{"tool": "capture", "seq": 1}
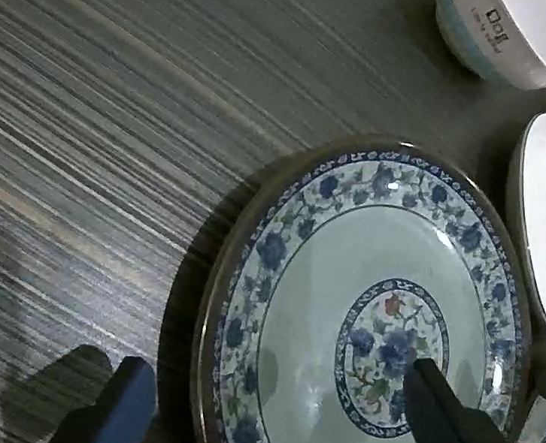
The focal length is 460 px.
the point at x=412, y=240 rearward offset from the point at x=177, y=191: 4 cm.
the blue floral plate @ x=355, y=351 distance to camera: 19 cm.
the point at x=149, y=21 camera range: 18 cm.
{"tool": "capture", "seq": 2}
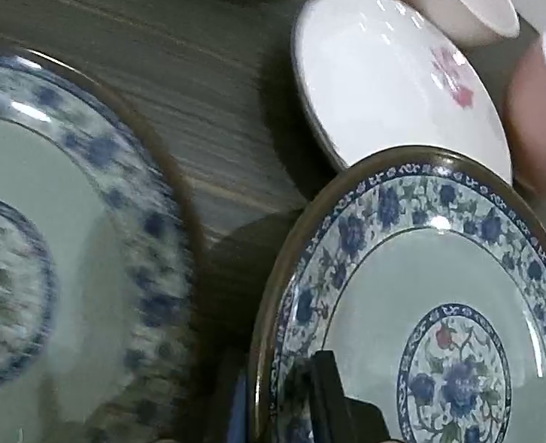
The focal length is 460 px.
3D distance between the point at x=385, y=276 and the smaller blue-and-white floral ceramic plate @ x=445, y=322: 4 cm.
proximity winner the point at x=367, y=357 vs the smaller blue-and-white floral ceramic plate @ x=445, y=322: The point at x=367, y=357.
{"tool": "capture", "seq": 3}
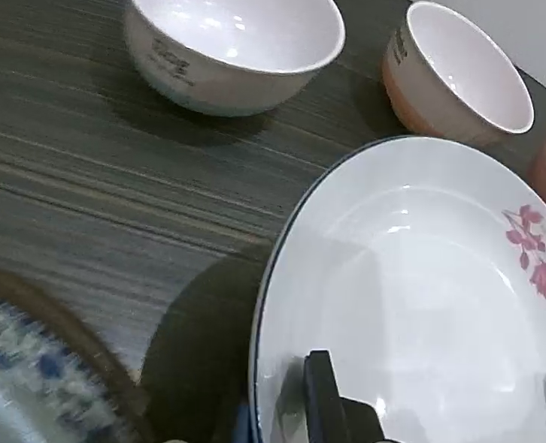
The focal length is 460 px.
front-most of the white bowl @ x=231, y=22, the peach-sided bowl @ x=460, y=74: The white bowl.
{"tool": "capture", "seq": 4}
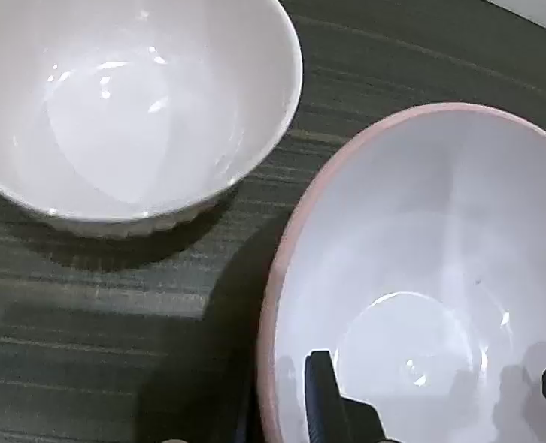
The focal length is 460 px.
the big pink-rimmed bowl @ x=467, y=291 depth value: 16 cm.
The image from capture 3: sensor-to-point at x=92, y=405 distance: 14 cm.
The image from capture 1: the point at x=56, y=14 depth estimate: 16 cm.
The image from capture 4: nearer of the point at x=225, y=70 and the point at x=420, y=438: The point at x=420, y=438.
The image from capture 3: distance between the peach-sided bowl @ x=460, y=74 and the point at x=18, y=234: 29 cm.
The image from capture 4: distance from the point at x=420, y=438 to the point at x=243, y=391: 9 cm.
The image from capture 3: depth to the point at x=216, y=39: 23 cm.
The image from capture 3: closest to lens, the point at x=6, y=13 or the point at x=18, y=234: The point at x=18, y=234.
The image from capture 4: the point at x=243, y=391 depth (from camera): 9 cm.
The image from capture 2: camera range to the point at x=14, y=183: 15 cm.
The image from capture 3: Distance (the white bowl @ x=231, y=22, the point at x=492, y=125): 15 cm.
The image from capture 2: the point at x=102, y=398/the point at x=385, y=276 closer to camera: The point at x=102, y=398.
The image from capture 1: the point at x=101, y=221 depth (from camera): 16 cm.
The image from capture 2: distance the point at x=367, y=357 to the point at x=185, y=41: 18 cm.
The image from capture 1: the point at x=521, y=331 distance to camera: 22 cm.
